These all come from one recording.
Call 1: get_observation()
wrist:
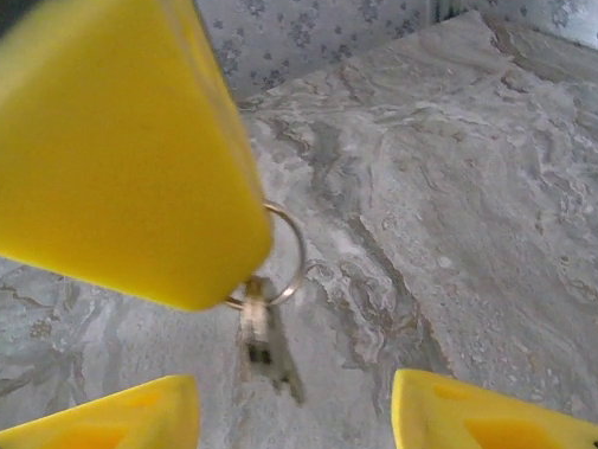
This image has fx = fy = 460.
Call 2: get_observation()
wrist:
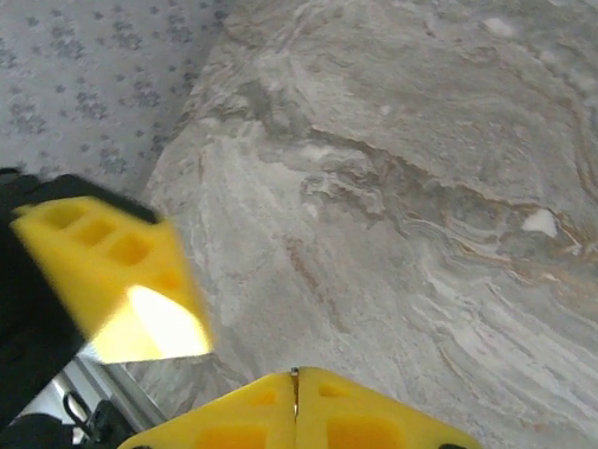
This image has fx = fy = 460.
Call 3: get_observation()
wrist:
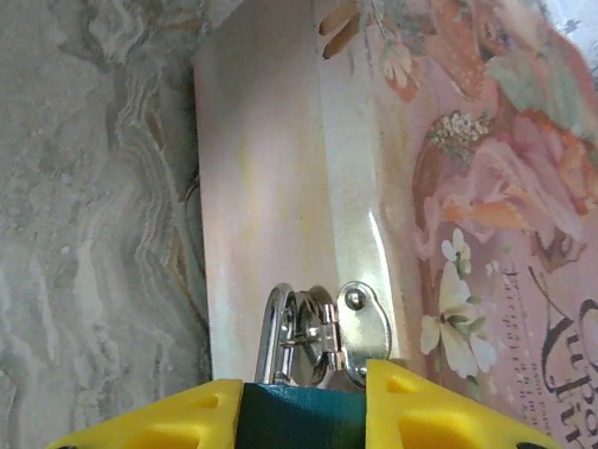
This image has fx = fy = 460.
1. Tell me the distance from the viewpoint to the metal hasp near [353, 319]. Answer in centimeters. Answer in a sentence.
It's about 10.5 centimeters away.
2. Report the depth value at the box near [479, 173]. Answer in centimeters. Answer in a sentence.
It's 13.4 centimeters away.
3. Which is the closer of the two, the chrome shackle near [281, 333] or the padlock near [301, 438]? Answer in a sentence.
It looks like the padlock is nearer.
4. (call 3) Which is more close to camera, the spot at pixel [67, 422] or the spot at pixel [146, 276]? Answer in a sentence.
The spot at pixel [67, 422] is closer.
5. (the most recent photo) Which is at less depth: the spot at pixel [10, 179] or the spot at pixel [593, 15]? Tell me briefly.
Going with the spot at pixel [10, 179].
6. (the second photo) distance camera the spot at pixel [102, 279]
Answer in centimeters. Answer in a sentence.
I'd estimate 11.8 centimeters.
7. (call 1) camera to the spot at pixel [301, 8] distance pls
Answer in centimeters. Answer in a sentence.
The camera is 63.9 centimeters from the spot at pixel [301, 8].
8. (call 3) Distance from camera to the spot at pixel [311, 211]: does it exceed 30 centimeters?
no
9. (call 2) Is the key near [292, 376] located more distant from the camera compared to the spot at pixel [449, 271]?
no
